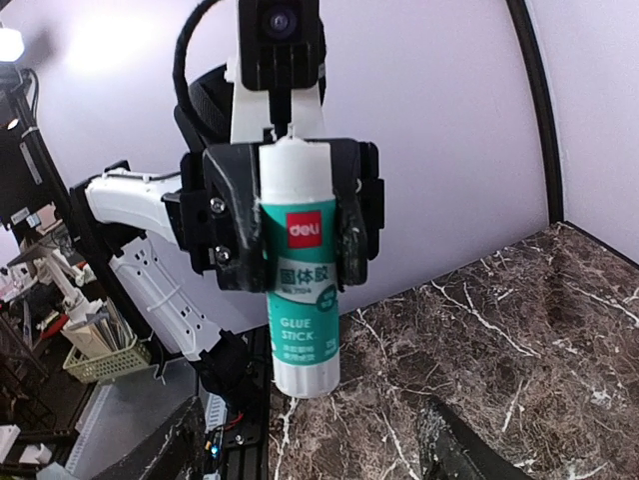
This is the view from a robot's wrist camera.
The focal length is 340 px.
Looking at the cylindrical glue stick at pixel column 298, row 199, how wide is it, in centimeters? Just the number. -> 1.9
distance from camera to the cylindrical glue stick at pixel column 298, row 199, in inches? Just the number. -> 3.6
